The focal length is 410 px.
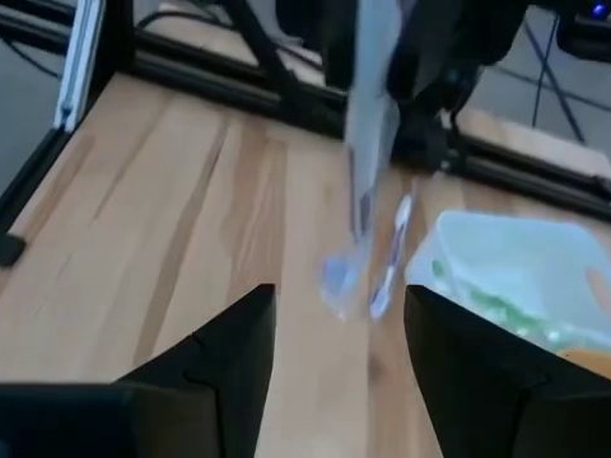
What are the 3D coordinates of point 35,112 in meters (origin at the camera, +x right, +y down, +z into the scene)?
(-0.992, -0.427, 1.493)

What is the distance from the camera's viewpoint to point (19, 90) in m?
1.534

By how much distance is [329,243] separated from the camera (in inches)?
16.87

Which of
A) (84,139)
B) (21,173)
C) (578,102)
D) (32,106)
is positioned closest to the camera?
(21,173)

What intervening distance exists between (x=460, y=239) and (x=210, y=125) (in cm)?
30.2

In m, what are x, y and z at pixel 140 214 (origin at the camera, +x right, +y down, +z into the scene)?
(-0.154, -0.014, 0.382)

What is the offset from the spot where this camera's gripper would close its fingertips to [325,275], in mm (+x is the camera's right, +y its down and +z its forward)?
(9, 26, 294)

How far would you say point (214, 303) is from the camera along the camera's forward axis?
353 mm

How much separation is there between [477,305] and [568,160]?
1.363 feet

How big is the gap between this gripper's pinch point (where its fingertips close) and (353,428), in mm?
260

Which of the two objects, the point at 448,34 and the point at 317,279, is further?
the point at 317,279

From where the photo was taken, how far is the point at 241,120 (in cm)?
49.8

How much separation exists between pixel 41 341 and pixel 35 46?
0.360 m

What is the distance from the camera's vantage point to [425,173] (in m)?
0.542

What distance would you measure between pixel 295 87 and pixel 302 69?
0.331 feet

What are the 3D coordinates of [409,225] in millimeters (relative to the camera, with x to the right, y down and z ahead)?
(120, -4, 477)

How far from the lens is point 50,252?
0.336m

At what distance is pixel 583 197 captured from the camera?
59.2 cm

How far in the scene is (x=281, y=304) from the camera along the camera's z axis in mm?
371

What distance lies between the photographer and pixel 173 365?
0.204 ft

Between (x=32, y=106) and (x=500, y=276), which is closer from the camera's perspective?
(x=500, y=276)

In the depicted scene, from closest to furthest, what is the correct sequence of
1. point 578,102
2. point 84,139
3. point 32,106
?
point 84,139
point 32,106
point 578,102

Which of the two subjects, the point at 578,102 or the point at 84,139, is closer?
the point at 84,139

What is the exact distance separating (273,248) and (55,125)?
0.253 m

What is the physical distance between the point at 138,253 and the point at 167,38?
311mm

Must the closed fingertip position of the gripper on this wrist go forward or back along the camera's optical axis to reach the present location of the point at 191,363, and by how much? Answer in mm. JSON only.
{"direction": "back", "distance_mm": 46}

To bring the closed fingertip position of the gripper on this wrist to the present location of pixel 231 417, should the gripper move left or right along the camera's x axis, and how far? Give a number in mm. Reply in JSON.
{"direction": "left", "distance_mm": 22}
